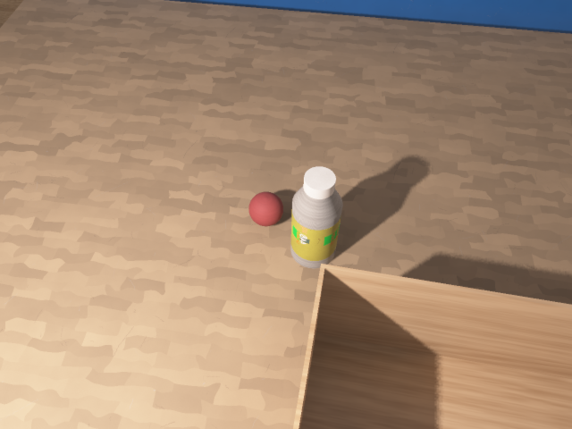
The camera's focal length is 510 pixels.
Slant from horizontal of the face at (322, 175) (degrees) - 0°
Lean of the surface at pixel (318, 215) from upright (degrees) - 27°
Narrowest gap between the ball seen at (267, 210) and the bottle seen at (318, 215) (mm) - 23 mm
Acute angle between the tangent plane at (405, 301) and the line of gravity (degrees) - 0°
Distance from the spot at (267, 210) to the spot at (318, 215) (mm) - 90 mm
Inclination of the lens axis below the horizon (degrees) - 52°
